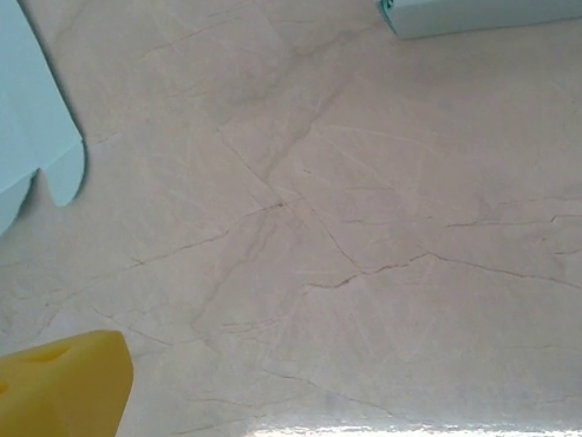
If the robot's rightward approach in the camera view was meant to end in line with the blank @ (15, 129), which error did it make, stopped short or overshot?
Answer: overshot
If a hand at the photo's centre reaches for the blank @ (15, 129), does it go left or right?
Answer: left
